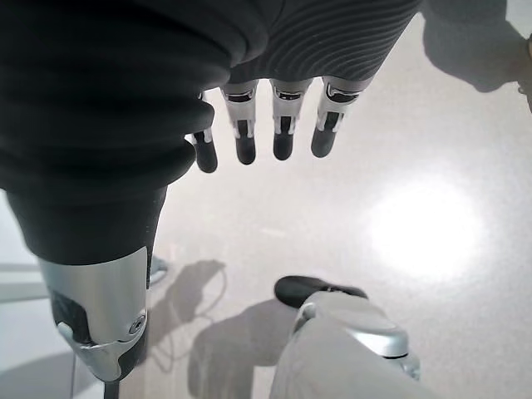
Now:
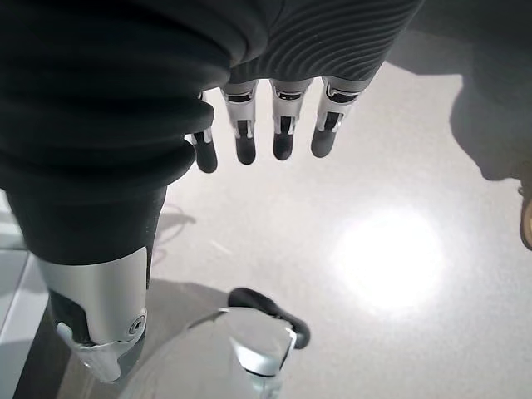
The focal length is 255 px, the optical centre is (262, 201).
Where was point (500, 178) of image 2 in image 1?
[497, 86]
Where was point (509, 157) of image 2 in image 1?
[497, 64]
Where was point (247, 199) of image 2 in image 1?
[261, 192]
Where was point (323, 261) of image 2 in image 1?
[354, 225]
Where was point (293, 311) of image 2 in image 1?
[342, 281]
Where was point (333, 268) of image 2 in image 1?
[367, 228]
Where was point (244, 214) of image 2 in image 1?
[264, 207]
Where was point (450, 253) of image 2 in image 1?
[478, 174]
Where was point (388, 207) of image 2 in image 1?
[398, 152]
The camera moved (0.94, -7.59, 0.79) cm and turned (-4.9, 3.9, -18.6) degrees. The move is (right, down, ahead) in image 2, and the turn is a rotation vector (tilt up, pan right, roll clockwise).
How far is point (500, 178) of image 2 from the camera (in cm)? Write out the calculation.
Same point in image 1: (497, 86)
Lens distortion: small
With the camera's turn undone = (497, 86) rotated by (4.9, -3.9, 18.6) degrees = (499, 144)
Parallax in y = 144 − 178 = -34 px
Pixels from centre = 144 − 201 = -57 px
Depth = (focal length × move down − pixels from centre × move ahead) ÷ parallax = (255 × (-7.59) − (-57) × 0.79) ÷ (-34) = (-1935.45 − (-45.03)) ÷ (-34) = -1890.42 ÷ (-34) = 55.6 cm
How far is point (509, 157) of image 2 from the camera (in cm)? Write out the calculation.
Same point in image 1: (497, 64)
Lens distortion: small
With the camera's turn undone = (497, 64) rotated by (4.9, -3.9, 18.6) degrees = (508, 124)
Parallax in y = 124 − 157 = -33 px
Pixels from centre = 124 − 201 = -77 px
Depth = (focal length × move down − pixels from centre × move ahead) ÷ parallax = (255 × (-7.59) − (-77) × 0.79) ÷ (-33) = (-1935.45 − (-60.83)) ÷ (-33) = -1874.62 ÷ (-33) = 56.8 cm
